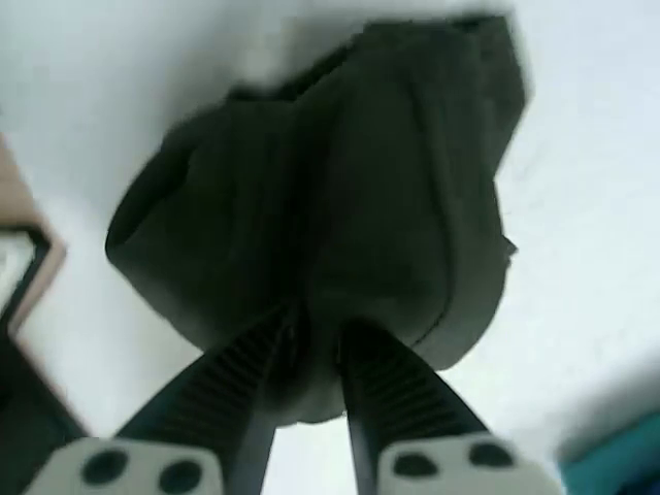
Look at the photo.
1. Which would the camera see as farther away: the point at column 33, row 111 or the point at column 635, row 344?
the point at column 635, row 344
2. Can you estimate how far the point at column 37, row 307 is from the point at column 508, row 267?
24.4 centimeters
3. Find the distance between the point at column 521, row 340 and the camera.
25.6 centimeters
4. What depth does the camera see the point at column 37, row 307 at?
23.8 centimeters
5. Depth to the point at column 42, row 45, please.
20.6 centimeters
6. depth of the point at column 508, row 267
24.4 centimeters
7. What is the distance between the camera and the point at column 63, row 193?
22.3 centimeters
